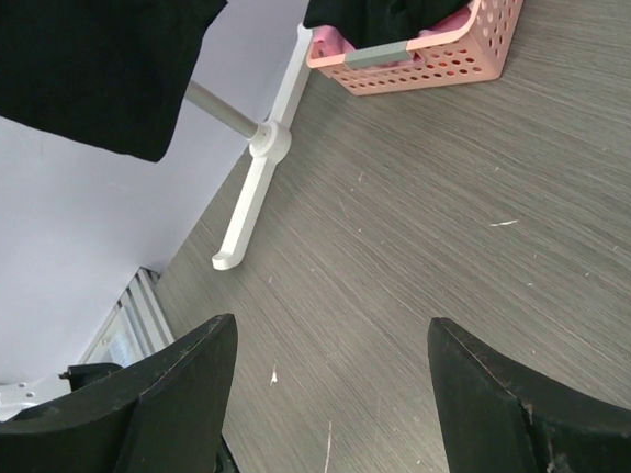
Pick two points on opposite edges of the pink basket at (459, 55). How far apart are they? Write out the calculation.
Physical size ≈ 21.5 cm
Edges: (307, 62), (512, 36)
Apparent size = √((512 − 307)² + (62 − 36)²) = 207 px
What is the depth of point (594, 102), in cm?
39.5
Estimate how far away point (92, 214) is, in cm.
72.3
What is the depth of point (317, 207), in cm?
57.4
